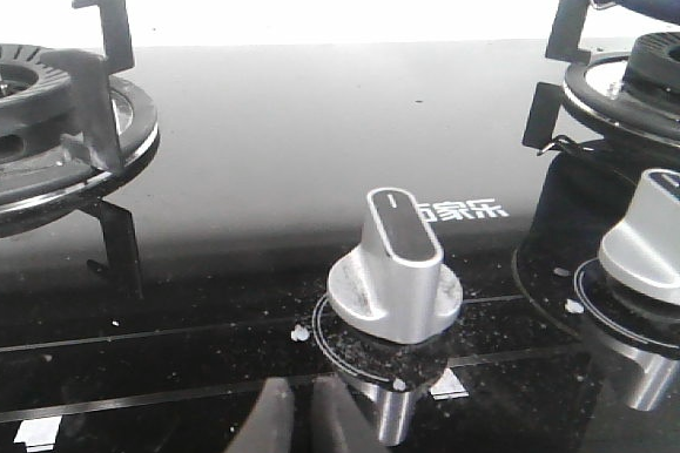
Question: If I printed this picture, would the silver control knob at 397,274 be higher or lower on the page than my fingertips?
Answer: higher

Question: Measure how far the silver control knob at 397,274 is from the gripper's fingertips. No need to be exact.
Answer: 6 cm

